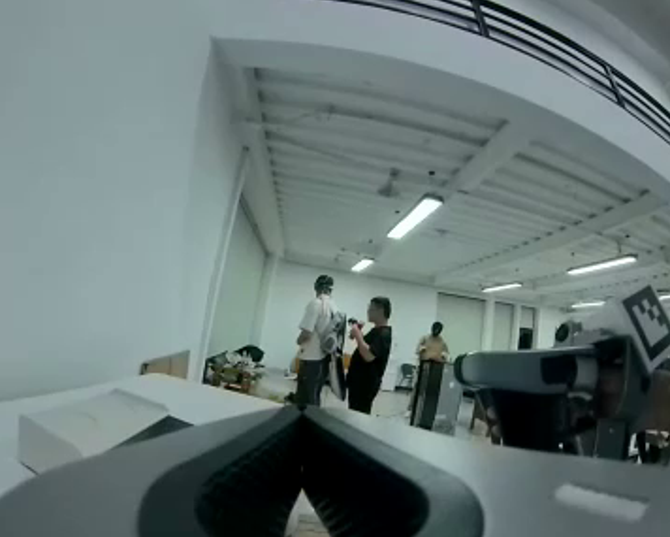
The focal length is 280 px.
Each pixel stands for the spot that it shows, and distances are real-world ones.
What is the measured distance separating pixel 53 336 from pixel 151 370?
70.9 cm

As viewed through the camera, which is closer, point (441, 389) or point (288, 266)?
point (441, 389)

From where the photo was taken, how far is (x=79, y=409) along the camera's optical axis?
1.107 ft

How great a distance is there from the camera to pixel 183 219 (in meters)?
1.362

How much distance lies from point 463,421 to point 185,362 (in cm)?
398.1

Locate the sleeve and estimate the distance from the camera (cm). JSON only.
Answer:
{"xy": [96, 424], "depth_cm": 32.0}

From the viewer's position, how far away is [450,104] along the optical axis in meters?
1.511

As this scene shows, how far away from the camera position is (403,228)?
3385 millimetres

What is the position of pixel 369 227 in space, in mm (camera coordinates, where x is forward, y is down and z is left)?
(4113, -603, -512)

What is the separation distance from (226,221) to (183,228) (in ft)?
2.408

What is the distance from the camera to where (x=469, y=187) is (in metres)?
2.485

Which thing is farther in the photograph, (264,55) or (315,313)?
(315,313)

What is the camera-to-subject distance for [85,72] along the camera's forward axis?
50.2cm

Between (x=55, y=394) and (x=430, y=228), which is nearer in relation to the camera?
(x=55, y=394)

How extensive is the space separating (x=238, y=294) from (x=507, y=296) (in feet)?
14.342

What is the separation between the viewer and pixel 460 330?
452.9 centimetres

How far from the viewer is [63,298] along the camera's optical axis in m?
0.600

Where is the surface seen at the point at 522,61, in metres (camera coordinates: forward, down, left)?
(1.370, -1.254, -1.185)
